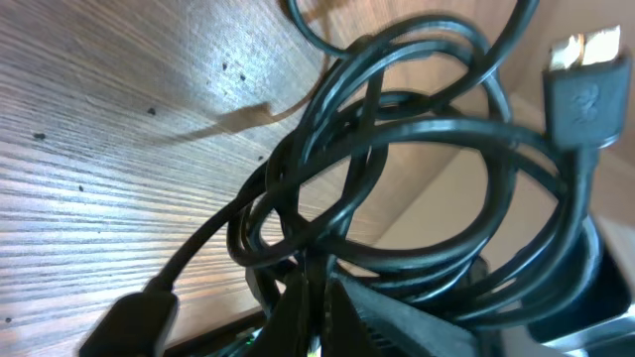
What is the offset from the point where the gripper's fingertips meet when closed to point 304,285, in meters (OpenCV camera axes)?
(-0.003, -0.006, -0.010)

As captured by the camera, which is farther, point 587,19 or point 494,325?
point 587,19

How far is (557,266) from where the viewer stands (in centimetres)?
12.5

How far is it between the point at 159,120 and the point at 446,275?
0.496 ft

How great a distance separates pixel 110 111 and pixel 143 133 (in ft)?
0.065

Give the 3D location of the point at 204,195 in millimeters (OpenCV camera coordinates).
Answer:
(-79, 11, 223)

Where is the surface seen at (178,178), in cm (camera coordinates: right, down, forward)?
(-8.4, -0.1, 19.3)

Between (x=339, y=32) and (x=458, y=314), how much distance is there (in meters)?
0.175

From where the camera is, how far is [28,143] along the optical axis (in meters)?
0.124

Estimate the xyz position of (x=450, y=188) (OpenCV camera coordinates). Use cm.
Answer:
(36.0, 2.5, 87.1)

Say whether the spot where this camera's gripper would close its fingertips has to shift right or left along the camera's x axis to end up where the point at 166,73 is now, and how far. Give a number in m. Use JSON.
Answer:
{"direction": "left", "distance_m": 0.068}

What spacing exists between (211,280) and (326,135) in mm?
247

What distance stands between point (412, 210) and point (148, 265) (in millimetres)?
769

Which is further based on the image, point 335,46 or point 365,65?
point 335,46

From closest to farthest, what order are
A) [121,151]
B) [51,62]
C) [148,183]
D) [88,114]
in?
[51,62] → [88,114] → [121,151] → [148,183]

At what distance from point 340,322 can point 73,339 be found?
255 millimetres

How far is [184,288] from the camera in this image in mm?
292

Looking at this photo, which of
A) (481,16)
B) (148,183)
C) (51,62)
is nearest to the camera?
(51,62)

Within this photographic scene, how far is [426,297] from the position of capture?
0.434 ft

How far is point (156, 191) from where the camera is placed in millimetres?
188

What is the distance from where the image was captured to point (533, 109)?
0.837 metres

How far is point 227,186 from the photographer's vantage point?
234 millimetres

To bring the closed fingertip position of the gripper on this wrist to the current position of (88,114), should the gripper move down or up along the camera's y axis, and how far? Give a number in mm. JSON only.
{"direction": "up", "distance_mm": 61}

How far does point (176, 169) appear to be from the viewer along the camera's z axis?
0.187 m

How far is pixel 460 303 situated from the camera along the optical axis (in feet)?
0.452

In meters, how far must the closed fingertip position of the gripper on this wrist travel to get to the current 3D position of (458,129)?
0.070

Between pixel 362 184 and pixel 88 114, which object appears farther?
pixel 88 114
